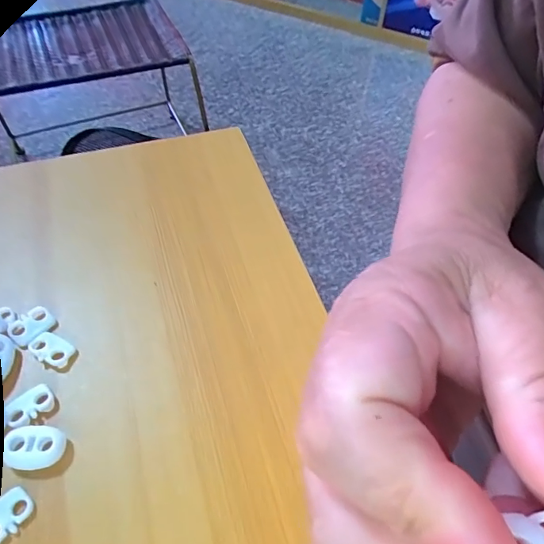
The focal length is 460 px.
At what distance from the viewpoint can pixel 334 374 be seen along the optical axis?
89 mm

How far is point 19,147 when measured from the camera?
1.155 metres

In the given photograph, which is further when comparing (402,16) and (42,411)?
(402,16)

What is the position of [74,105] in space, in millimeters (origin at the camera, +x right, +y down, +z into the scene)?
(-560, -470, 1313)

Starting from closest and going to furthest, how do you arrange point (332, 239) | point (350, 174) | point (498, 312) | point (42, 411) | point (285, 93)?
point (498, 312), point (42, 411), point (332, 239), point (350, 174), point (285, 93)

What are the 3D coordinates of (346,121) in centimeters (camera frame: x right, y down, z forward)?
(19.9, -39.9, 123.2)

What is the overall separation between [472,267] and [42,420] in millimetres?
164

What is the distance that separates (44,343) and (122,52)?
2.471 feet

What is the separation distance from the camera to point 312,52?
147.0 centimetres

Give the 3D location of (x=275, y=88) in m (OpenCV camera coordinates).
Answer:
(0.010, -0.532, 1.345)

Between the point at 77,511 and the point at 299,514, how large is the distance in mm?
79

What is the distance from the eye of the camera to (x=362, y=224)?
992 millimetres

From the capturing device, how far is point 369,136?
1.190 m

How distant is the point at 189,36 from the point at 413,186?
165.4 cm

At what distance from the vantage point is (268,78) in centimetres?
138.6

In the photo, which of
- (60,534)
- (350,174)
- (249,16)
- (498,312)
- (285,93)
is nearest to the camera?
(498,312)

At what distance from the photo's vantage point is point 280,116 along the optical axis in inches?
49.04

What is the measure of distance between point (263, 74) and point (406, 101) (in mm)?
432

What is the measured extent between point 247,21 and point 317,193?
37.87 inches

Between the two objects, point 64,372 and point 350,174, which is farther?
point 350,174

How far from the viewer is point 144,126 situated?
1.234 metres

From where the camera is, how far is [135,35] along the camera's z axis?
0.842 m

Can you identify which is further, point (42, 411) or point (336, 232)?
point (336, 232)
